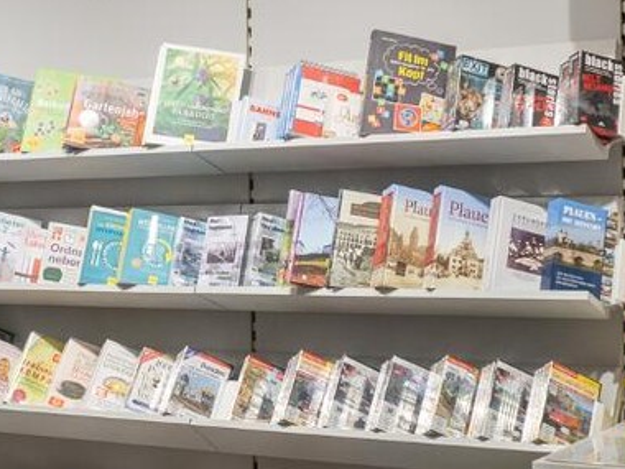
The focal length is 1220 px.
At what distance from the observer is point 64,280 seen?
13.2 ft

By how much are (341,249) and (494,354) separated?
1.83 feet

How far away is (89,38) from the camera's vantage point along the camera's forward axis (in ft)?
14.2

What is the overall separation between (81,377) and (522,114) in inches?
67.2

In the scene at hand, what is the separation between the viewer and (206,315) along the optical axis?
4035 mm

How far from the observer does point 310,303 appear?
3.63 metres

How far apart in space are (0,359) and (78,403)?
1.41ft

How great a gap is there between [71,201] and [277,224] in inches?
37.7

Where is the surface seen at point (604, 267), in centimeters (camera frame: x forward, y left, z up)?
(330, -78, -9)

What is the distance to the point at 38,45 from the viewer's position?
4.45 metres

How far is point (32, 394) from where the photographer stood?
162 inches

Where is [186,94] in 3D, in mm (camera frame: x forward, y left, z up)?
(3861, 397, 436)

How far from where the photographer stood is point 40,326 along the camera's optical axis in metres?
4.41

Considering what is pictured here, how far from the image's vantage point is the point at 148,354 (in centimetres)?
391

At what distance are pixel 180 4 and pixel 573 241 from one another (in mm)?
1645

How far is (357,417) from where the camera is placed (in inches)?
138

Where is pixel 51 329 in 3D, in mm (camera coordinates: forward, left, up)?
(4384, 946, -347)

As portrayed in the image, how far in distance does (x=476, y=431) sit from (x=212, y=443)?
90 cm
